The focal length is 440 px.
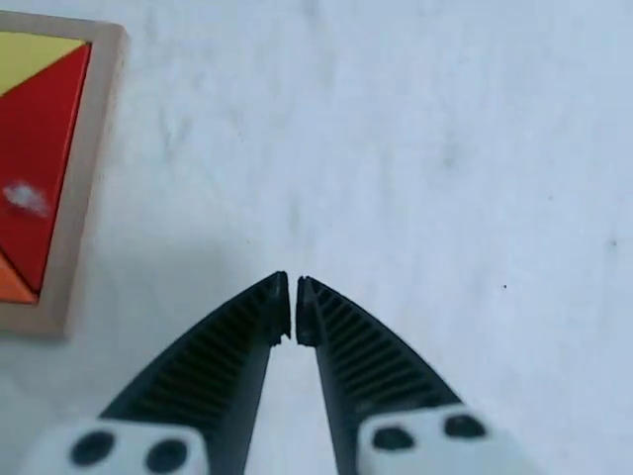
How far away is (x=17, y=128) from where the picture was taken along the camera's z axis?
0.18 m

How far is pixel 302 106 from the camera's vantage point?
0.632ft

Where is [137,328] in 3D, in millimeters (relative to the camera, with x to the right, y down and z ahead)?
(-70, 33, 166)

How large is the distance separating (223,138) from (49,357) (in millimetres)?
105

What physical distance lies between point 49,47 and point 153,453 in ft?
0.60

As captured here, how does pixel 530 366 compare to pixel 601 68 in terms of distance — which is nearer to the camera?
pixel 530 366

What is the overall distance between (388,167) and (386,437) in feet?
0.42

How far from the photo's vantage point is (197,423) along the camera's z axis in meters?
0.08

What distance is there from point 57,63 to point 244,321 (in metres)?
0.15

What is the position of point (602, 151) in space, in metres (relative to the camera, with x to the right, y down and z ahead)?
(0.119, -0.037, 0.193)

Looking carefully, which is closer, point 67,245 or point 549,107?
point 67,245

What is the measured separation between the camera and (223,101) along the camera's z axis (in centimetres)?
19.1

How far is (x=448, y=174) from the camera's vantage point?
0.19 metres

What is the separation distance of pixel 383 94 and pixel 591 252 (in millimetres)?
109

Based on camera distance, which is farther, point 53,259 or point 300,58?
point 300,58

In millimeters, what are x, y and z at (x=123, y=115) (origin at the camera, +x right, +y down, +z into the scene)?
(-85, -51, 187)

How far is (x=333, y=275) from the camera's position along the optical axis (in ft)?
0.57

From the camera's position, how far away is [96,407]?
158 mm

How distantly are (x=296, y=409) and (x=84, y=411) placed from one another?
74 mm

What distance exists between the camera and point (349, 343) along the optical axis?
0.10 metres

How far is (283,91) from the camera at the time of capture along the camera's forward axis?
194mm
